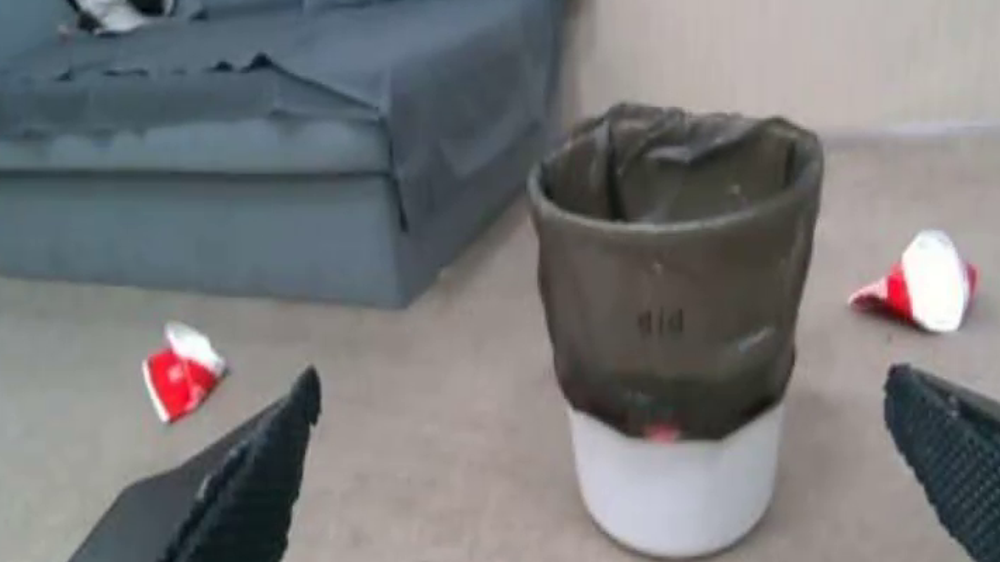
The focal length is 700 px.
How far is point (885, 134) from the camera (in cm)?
151.9
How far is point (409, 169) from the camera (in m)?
1.006
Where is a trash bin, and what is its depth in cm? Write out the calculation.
Location: (623, 278)
Edge pixels: (547, 321), (793, 344)
Size in pixels = √((793 − 547)² + (344 − 321)²) = 247 px
Actual size ≈ 21.3 cm
Distance = focal length × actual size ÷ size in pixels = 700 × 21.3 ÷ 247 = 60.4 cm
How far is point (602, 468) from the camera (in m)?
0.658
